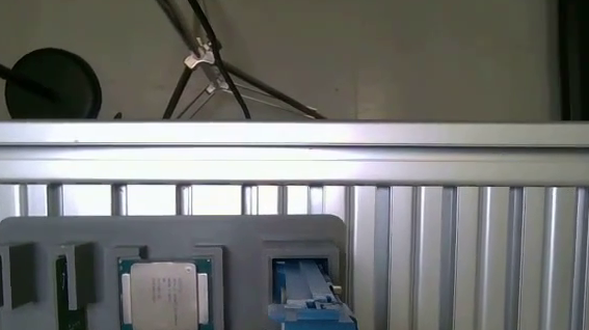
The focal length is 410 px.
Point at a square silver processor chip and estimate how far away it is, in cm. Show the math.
Location: (164, 286)
Opposite edges: (131, 298), (196, 298)
Span in pixels = 196 - 131 = 65 px
True span ≈ 3.7 cm
Distance = focal length × true span / span in pixels = 410 × 3.7 / 65 = 23.3 cm
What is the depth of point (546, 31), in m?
1.076
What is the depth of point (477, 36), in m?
1.076
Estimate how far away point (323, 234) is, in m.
0.244
